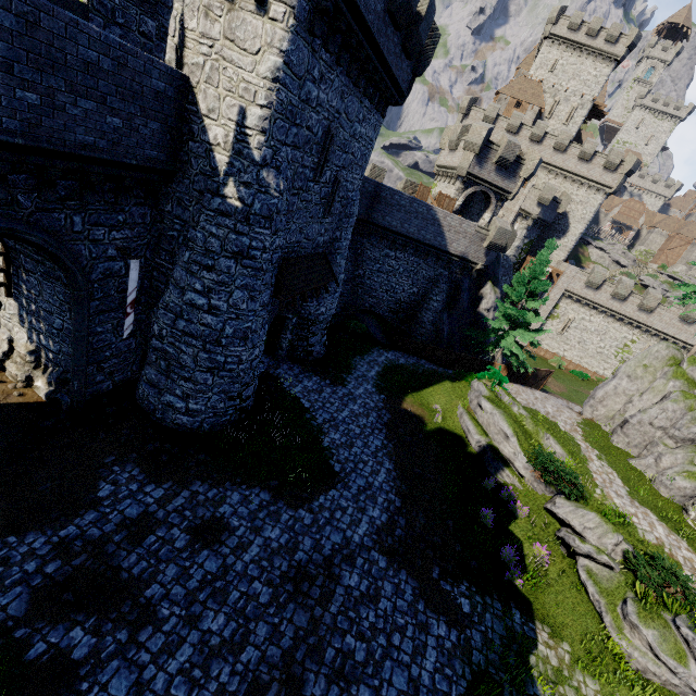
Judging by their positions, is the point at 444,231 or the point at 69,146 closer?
the point at 69,146

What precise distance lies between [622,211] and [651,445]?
251ft

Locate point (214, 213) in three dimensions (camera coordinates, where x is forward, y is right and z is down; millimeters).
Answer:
(10875, -4163, -4197)

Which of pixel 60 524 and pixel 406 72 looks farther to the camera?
pixel 406 72

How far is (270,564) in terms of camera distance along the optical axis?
10.1 metres

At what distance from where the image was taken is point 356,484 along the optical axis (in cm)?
1384

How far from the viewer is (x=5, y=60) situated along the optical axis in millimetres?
6465

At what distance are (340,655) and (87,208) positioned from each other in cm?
1342

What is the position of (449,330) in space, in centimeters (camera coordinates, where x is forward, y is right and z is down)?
(2930, 856, -151)

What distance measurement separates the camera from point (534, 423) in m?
18.5

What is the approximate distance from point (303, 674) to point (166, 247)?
12876 millimetres

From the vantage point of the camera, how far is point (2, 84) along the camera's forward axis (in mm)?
6570

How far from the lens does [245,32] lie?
9094mm

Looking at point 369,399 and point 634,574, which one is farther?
point 369,399

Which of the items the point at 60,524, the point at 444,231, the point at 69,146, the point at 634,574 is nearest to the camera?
the point at 69,146

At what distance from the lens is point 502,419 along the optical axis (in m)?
17.6

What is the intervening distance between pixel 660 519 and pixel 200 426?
19.8 metres

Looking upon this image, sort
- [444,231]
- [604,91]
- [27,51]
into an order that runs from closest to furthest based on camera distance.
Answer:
[27,51], [444,231], [604,91]

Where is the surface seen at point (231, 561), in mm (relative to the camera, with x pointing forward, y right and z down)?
(9805, -3294, 6021)

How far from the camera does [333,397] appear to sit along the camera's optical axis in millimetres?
18500

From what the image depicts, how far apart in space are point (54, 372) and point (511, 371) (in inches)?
1057

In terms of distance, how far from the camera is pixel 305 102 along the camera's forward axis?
10656 millimetres

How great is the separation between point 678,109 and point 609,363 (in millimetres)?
80740
